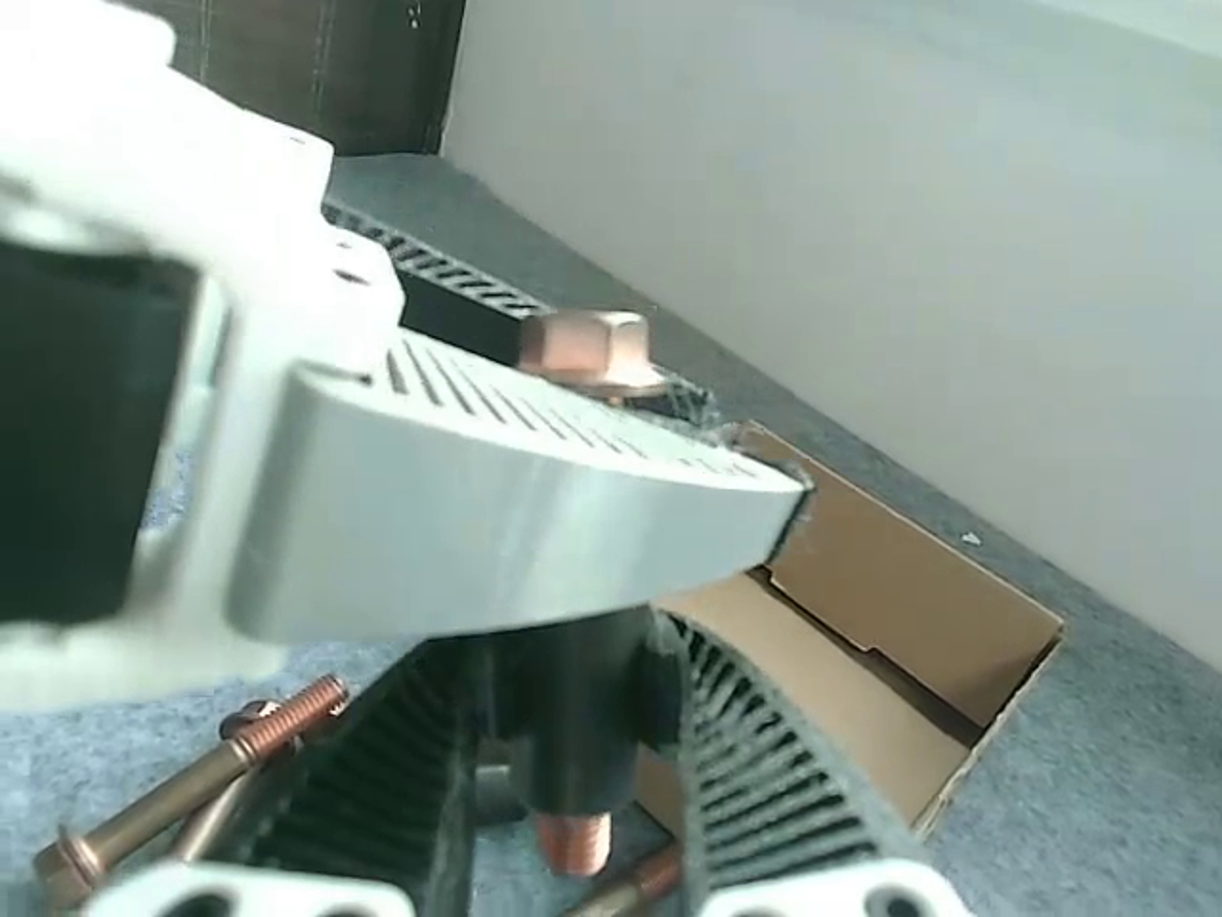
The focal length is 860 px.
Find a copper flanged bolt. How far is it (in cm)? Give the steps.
Position in the image: (592, 352)
Edge pixels: (522, 350), (648, 356)
Span in the image = sqrt((648 - 522)**2 + (356 - 350)**2) = 126 px
Real span ~ 1.6 cm
Depth = focal length * real span / span in the image = 860 * 1.6 / 126 = 10.9 cm
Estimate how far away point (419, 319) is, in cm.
12.3
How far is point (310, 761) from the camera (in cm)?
8.7
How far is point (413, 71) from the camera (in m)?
0.697
